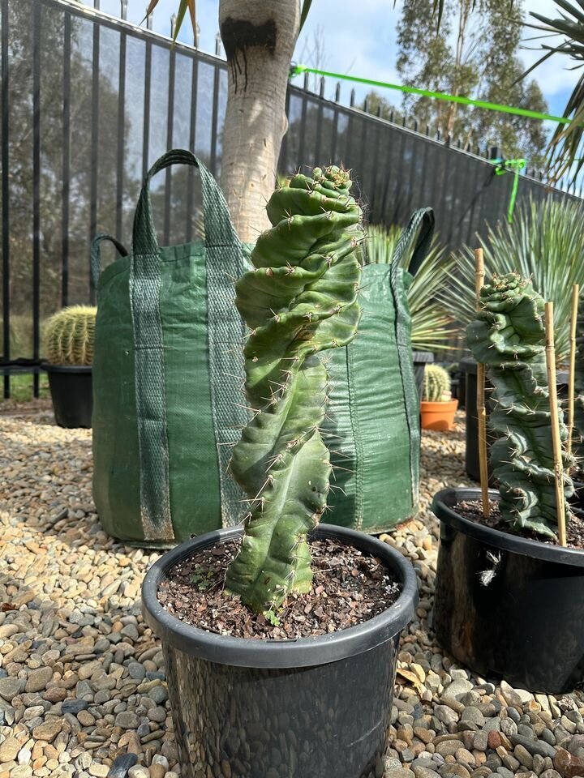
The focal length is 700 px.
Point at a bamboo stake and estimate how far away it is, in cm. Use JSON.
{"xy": [482, 387], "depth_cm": 100.3}
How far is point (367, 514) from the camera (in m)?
1.18
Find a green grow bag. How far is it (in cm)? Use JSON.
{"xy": [167, 378], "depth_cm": 111.6}
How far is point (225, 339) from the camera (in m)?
1.11
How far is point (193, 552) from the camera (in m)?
0.88
